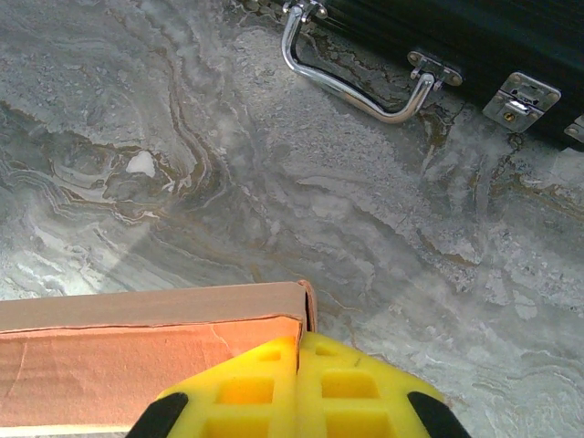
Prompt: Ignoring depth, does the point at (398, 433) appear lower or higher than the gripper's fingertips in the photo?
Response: In the photo, the point at (398, 433) appears lower than the gripper's fingertips.

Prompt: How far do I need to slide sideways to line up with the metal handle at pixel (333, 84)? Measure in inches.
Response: I'd say 1.0 inches to the right.

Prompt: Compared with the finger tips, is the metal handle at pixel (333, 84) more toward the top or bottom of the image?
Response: The metal handle at pixel (333, 84) is nearer the top of the image than the finger tips.

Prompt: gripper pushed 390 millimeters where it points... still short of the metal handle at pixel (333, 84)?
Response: no

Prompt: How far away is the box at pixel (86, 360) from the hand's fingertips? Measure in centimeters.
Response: It's 6.5 centimeters.

